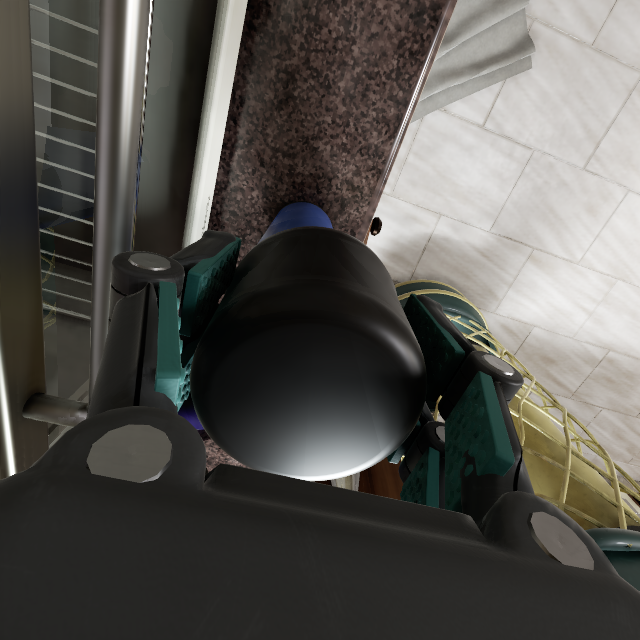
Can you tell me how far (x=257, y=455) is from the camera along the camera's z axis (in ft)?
0.318

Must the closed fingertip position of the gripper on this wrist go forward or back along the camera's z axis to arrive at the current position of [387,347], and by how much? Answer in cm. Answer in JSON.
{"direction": "back", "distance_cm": 4.8}

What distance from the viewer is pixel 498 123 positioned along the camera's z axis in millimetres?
1134

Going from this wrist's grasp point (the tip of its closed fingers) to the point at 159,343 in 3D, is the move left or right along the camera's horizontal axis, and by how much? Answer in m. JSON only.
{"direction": "left", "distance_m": 0.024}

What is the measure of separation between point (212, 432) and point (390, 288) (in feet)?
0.234

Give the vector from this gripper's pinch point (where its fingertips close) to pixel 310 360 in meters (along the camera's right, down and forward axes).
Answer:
(0.001, 0.004, -0.047)

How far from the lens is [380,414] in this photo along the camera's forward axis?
0.296ft

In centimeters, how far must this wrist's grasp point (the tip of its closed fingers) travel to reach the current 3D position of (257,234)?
31.6

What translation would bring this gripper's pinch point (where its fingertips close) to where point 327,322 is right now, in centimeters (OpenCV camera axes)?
(0.5, -0.5, -5.2)

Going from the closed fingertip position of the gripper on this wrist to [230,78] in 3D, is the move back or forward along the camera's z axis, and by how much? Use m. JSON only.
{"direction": "forward", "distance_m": 0.174}

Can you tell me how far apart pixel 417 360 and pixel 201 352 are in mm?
56

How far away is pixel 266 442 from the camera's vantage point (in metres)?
0.094

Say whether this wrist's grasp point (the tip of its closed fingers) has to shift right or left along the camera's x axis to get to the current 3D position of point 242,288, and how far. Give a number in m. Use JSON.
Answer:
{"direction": "left", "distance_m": 0.018}

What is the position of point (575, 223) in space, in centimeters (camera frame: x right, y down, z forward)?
(101.8, -38.5, 129.1)

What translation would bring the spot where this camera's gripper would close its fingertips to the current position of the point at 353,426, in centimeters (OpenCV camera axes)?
(1.3, 2.4, -3.7)

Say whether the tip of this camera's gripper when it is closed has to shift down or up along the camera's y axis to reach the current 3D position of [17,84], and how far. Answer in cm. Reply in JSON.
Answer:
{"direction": "up", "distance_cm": 8.0}

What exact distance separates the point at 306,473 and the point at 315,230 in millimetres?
85

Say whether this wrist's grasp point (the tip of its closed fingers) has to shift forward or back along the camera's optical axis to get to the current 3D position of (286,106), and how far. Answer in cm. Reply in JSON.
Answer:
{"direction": "forward", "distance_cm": 22.4}

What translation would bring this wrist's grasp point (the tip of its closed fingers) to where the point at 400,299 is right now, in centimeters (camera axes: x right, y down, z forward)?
(31.6, -8.5, 112.8)

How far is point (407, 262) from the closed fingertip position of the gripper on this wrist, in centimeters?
129.8
